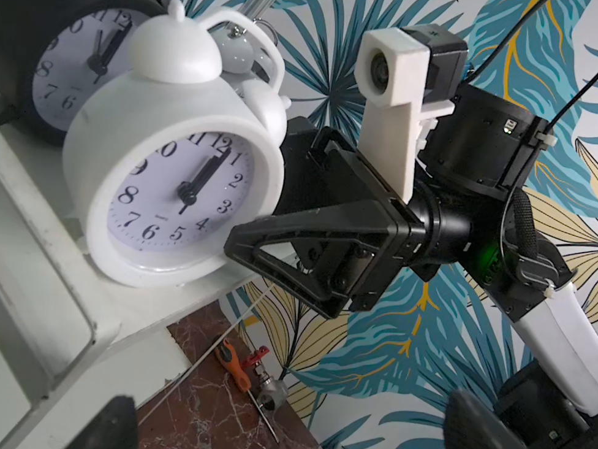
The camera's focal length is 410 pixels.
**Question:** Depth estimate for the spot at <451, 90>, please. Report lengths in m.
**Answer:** About 0.213 meters.

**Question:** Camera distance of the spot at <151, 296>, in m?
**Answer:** Roughly 0.192 meters.

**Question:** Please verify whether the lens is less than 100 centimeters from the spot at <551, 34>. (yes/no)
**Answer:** Yes.

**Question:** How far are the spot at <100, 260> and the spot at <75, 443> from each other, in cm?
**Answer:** Around 10.0 centimeters, point to point.

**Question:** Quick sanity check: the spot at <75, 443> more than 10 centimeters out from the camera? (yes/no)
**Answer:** No.

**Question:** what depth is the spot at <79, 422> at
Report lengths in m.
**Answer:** Looks like 0.322 meters.

